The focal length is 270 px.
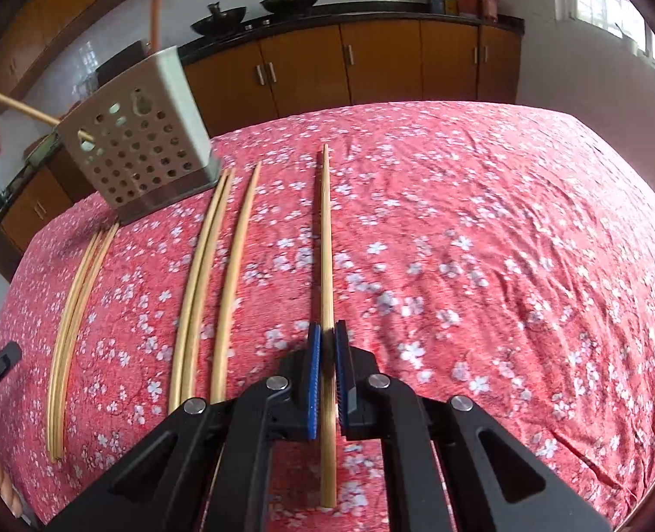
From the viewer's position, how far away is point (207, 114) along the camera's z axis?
109.7 cm

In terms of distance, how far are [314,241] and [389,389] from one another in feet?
0.378

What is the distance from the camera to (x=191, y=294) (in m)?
0.155

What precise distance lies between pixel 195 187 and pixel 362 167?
0.161 meters

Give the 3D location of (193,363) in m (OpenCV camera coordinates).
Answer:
(-0.074, 0.054, 0.128)

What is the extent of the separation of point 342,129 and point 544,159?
0.234 m

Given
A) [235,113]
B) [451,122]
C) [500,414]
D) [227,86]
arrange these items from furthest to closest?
1. [235,113]
2. [227,86]
3. [451,122]
4. [500,414]

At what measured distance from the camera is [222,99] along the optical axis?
1.055 m

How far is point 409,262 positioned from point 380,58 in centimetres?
136.0

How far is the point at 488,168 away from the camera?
20.0 cm

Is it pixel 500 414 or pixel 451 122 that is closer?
pixel 500 414

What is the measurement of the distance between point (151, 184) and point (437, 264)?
0.258 m

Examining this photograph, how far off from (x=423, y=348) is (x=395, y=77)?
1.453 meters

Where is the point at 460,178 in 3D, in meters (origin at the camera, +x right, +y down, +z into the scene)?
(0.111, -0.072, 0.194)

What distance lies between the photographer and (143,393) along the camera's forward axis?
121 millimetres

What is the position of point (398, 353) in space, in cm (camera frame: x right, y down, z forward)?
(3.4, 4.2, 12.1)

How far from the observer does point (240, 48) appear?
86.9 cm

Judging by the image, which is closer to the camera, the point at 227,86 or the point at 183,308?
the point at 183,308

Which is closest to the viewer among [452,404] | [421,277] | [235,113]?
[452,404]

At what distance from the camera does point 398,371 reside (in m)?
0.115

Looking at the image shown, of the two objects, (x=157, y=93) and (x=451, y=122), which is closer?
(x=157, y=93)

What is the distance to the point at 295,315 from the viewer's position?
0.142m

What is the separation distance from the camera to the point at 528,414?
3.39 inches
